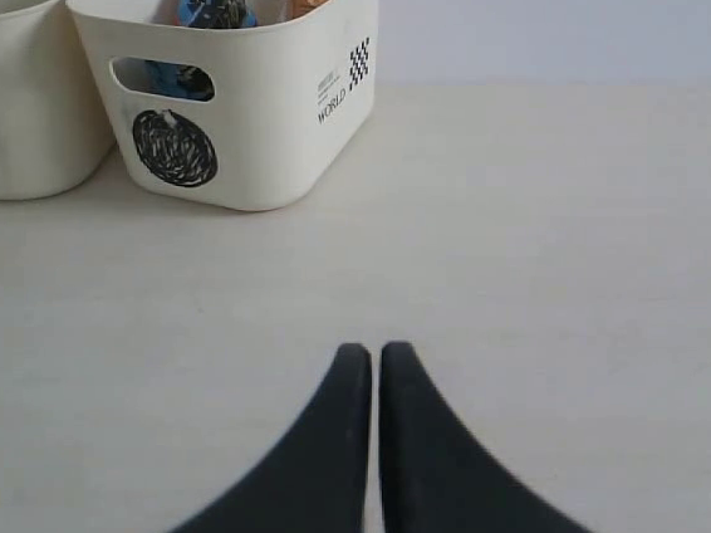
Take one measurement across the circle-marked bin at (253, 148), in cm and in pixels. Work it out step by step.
Real span: about 23.1 cm
Edge pixels: (96, 77), (373, 77)
Apparent span = 373 - 96 = 277 px
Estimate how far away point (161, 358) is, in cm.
35.3
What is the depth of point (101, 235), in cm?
44.8
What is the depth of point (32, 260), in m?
0.42
